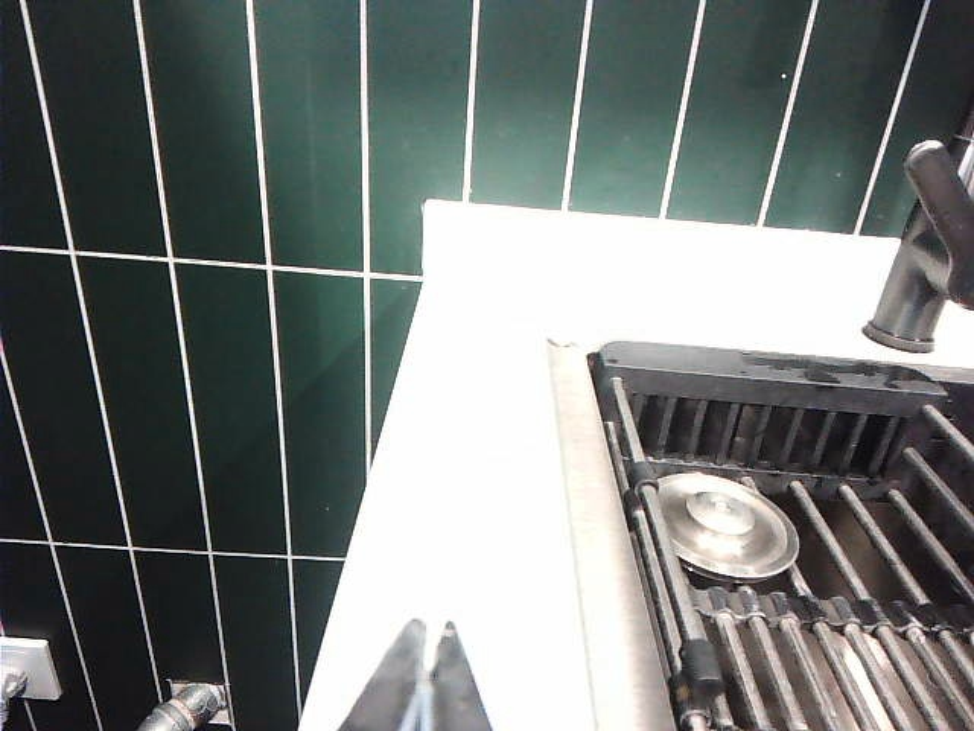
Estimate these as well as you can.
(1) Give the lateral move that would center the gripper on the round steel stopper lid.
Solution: right 13.0 centimeters
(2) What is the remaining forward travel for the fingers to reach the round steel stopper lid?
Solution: 22.1 centimeters
